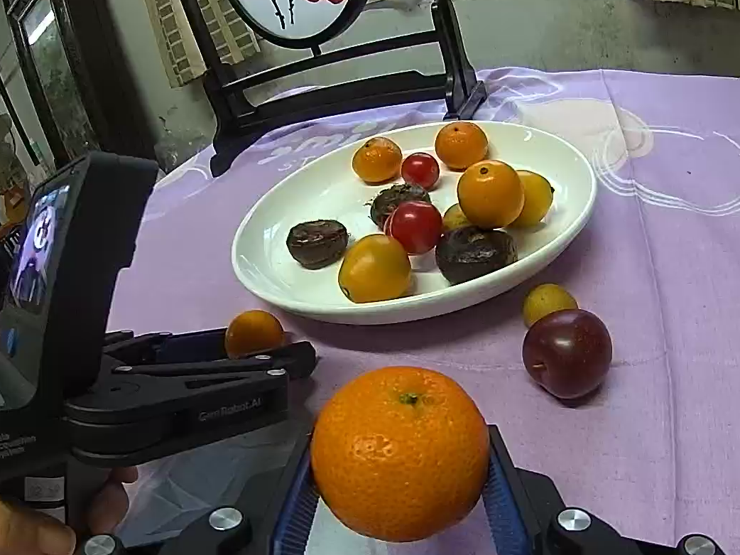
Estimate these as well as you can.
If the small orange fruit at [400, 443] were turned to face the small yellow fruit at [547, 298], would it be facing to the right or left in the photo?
right

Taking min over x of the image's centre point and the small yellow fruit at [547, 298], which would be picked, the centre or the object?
the centre

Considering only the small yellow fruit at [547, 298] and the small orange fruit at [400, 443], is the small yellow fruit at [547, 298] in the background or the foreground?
the background

